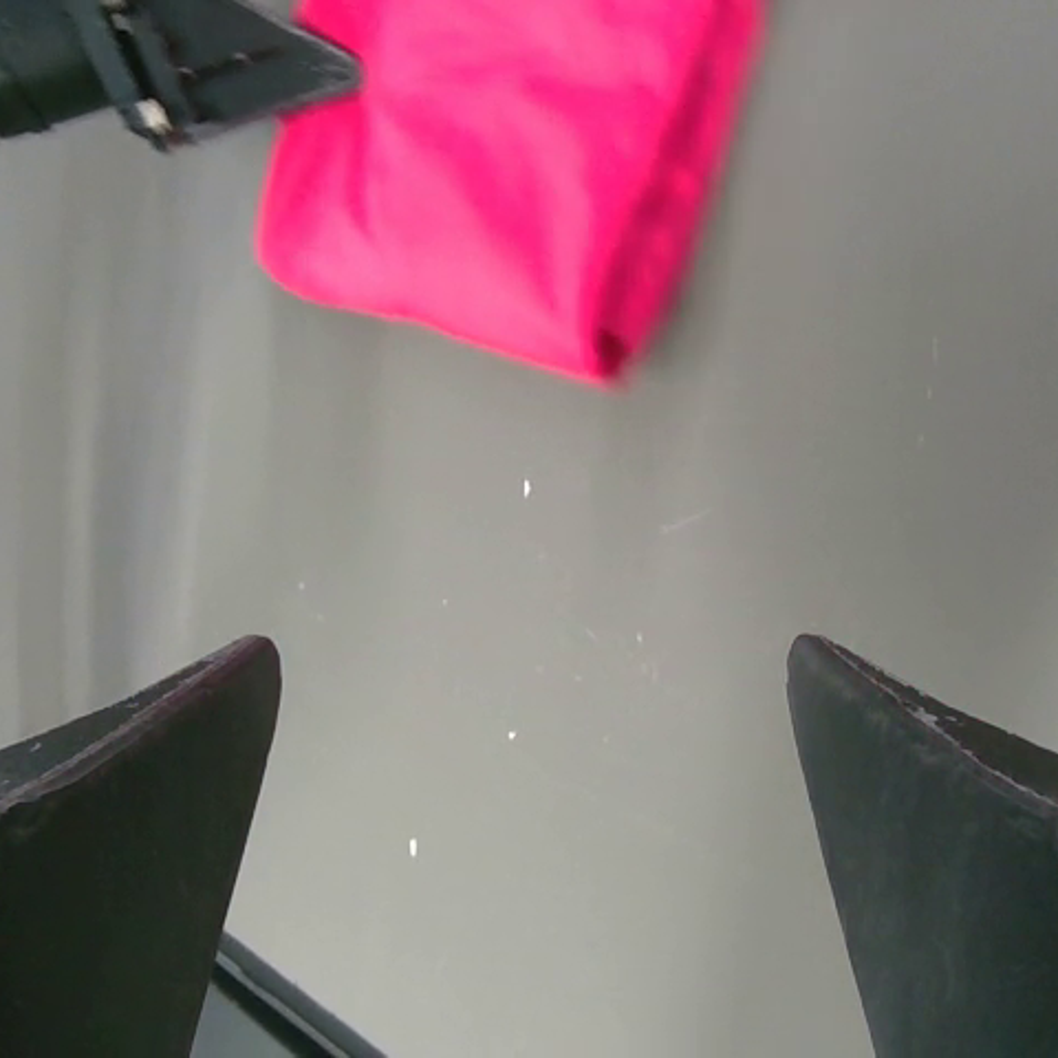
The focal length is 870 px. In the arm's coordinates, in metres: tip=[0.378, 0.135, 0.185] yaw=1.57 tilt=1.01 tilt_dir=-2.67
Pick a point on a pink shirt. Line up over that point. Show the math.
Pink shirt: at (508, 166)
Going straight down, the gripper lands at: (832, 590)
Offset right in the picture ~ -0.109 m
Offset up in the picture ~ 0.151 m
Picture right, in the arm's axes = (cos(yaw), sin(yaw)) = (cos(1.57), sin(1.57)) = (0.001, 1.000)
Picture up, in the arm's axes = (-sin(yaw), cos(yaw)) = (-1.000, 0.001)
Move = offset right * picture right + offset up * picture up = -0.109 * (0.001, 1.000) + 0.151 * (-1.000, 0.001) = (-0.151, -0.109) m
Target = tip + move = (0.378, 0.135) + (-0.151, -0.109) = (0.227, 0.026) m
Distance to move = sqrt((-0.151)**2 + (-0.109)**2) = 0.186 m
Lined up already (within 0.02 m)? 0.186 >= 0.02, so no
